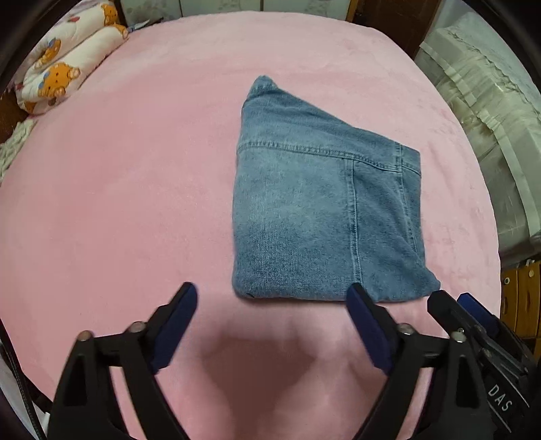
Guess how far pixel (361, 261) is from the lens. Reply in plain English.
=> From the lens, pixel (361, 261) is about 264 millimeters away.
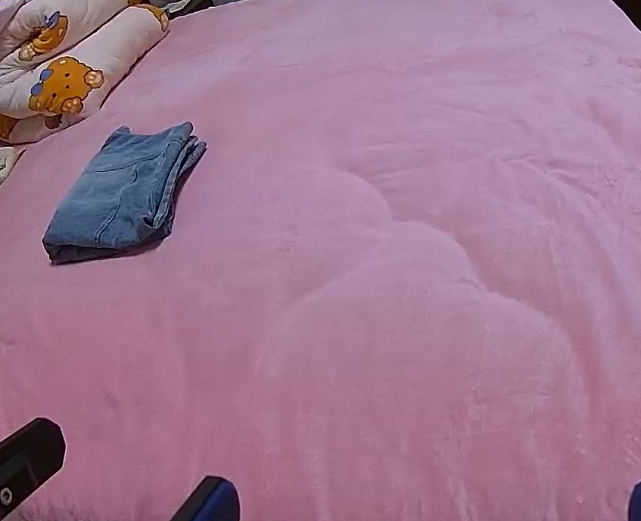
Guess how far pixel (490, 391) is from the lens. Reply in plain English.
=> From the lens, pixel (490, 391) is about 399 millimeters away.
